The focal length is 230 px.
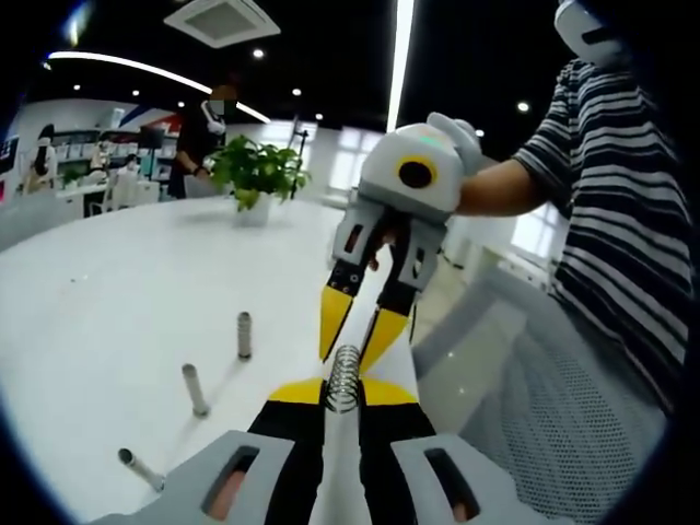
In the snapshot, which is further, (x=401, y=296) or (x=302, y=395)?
(x=401, y=296)

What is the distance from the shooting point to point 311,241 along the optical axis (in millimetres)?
759

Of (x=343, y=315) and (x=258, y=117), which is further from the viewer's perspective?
(x=258, y=117)

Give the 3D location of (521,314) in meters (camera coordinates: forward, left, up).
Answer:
(0.213, -0.206, -0.052)

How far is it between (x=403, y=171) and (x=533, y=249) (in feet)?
13.149

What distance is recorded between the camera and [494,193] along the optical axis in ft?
0.845

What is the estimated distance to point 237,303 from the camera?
12.63 inches

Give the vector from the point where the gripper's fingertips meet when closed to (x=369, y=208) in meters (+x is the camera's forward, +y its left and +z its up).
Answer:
(0.061, -0.014, 0.107)

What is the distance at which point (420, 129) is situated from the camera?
133mm

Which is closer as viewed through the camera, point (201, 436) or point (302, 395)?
point (302, 395)

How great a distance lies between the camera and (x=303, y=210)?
1436mm

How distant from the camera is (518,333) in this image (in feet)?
0.682

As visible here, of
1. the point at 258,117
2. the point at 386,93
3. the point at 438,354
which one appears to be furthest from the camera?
the point at 258,117

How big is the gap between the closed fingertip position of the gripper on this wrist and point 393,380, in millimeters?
158

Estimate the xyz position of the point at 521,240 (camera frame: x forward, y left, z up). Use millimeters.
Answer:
(3041, -2909, 509)

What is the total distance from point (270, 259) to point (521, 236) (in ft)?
13.196

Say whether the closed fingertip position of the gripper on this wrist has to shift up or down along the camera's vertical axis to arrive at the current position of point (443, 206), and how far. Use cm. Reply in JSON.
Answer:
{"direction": "up", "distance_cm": 10.5}

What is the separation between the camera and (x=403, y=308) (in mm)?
151

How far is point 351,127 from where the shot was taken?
3.983 m

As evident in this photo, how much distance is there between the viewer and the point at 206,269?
15.51 inches

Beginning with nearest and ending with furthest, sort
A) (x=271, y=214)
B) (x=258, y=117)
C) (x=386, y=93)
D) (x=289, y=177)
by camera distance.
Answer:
(x=289, y=177) → (x=271, y=214) → (x=386, y=93) → (x=258, y=117)

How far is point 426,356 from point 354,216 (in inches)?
9.36

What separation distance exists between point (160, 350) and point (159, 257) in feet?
0.991

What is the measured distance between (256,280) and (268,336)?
6.42 inches

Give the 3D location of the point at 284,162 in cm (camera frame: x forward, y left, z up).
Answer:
(72.4, 21.5, 37.6)

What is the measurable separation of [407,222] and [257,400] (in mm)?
207

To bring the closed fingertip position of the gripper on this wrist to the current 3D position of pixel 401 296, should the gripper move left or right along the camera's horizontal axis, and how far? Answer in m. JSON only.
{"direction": "right", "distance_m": 0.034}
